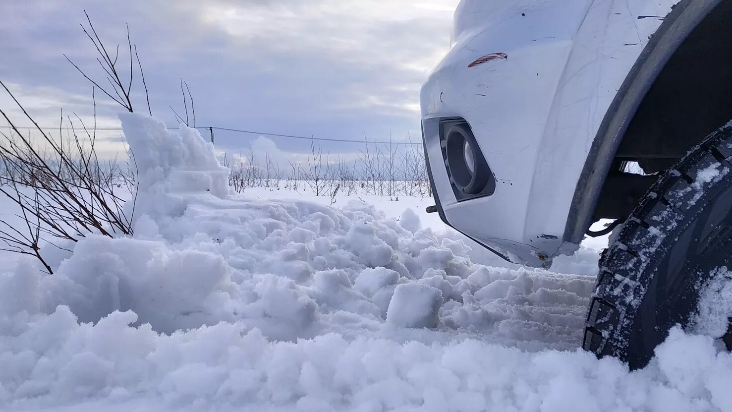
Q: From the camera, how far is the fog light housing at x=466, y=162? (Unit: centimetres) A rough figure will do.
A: Approximately 132 cm
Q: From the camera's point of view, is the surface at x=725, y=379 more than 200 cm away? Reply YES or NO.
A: NO
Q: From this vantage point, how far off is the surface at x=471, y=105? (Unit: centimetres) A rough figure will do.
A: Approximately 117 cm
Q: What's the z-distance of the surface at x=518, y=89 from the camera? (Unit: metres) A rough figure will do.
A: Approximately 1.10 m
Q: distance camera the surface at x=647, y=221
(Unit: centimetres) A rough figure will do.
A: Approximately 101 cm
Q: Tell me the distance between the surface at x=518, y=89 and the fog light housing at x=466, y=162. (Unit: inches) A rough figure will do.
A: Approximately 10 in
